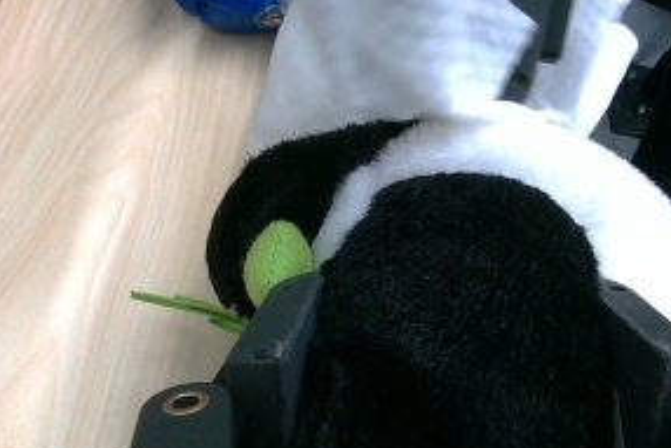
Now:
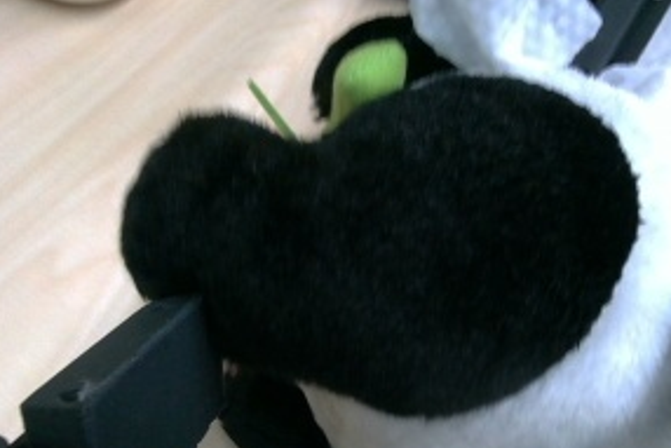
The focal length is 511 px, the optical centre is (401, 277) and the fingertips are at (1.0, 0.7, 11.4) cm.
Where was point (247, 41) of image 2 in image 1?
[83, 144]
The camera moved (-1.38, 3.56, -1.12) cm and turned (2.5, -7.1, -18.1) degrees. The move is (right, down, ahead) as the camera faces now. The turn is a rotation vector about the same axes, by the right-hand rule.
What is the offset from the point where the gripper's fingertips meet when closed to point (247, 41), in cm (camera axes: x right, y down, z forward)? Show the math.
In image 1: (83, 144)
Lens distortion: small
Corrected for the turn = (83, 144) rotated by (-2.5, 7.1, 18.1) degrees = (216, 99)
Disparity in y = 99 - 41 = 58 px
Pixels from centre = 99 - 277 = -178 px
Depth = (focal length · move down - pixels from centre · move ahead) / disparity = (511 · 3.56 - (-178) · (-1.12)) / 58 = (1819.16 - 199.36) / 58 = 1619.8 / 58 = 27.9 cm
Right of the camera = (x - centre x) · depth / focal length = (247 - 401) · 27.9 / 511 = -8.4 cm
Down from the camera = (y - centre y) · depth / focal length = (41 - 277) · 27.9 / 511 = -12.9 cm
Offset = (right, down, depth) - fingertips = (-8.4, -12.9, 27.9) - (1.0, 0.7, 11.4) = (-9.4, -13.6, 16.5) cm
Would the fingertips close on that exact spot? no
